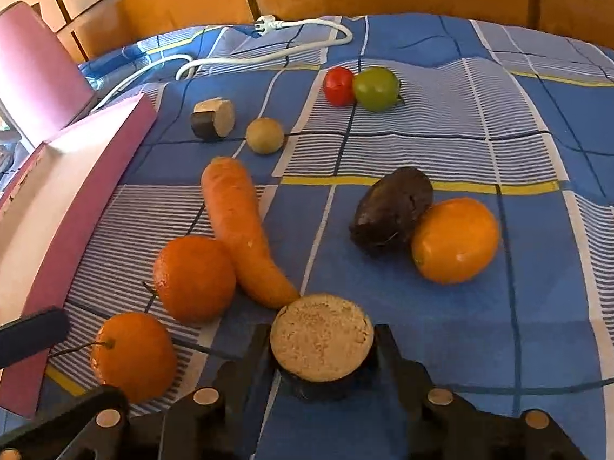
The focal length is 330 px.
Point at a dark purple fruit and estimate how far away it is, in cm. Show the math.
Location: (392, 211)
Edge pixels: (370, 255), (412, 167)
Apparent size = √((412 - 370)² + (255 - 167)²) = 98 px
Actual size ≈ 4.2 cm
Distance = focal length × actual size / apparent size = 330 × 4.2 / 98 = 14.1 cm
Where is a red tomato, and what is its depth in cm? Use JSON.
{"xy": [339, 85], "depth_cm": 22.2}
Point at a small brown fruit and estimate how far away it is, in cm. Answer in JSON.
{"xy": [265, 135], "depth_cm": 20.8}
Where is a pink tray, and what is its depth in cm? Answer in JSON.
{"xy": [59, 203], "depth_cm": 24.2}
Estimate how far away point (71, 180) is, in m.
0.262
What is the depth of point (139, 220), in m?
0.203
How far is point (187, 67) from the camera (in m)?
0.294
